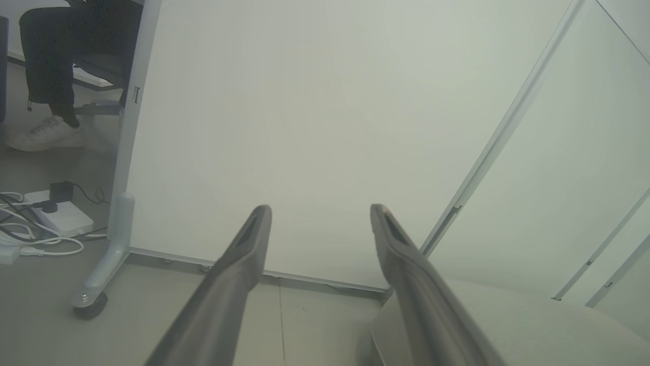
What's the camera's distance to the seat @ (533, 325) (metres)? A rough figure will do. 0.54 m
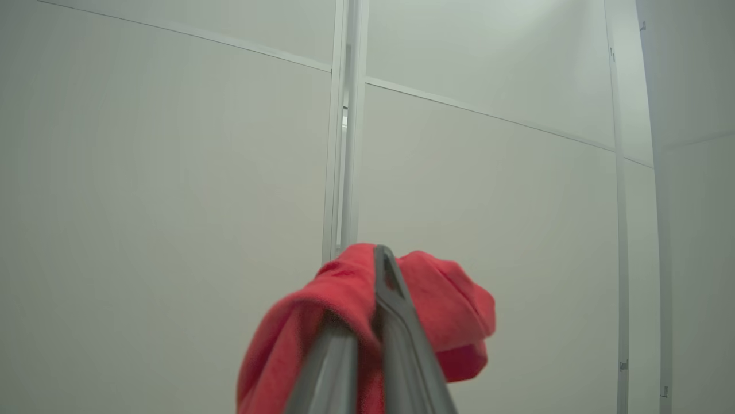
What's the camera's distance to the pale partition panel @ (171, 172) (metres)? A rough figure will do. 0.48 m
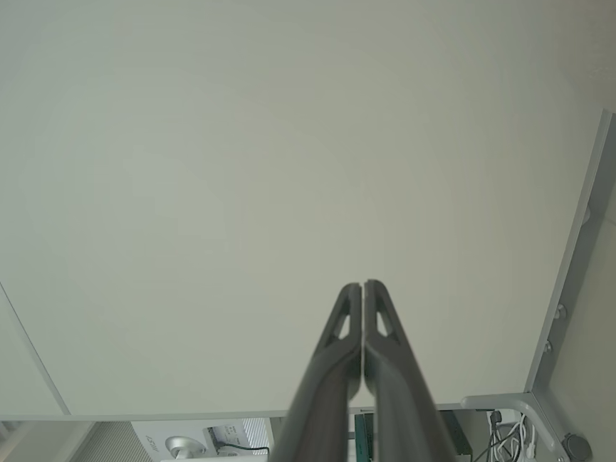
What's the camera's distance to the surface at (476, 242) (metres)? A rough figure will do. 0.64 m
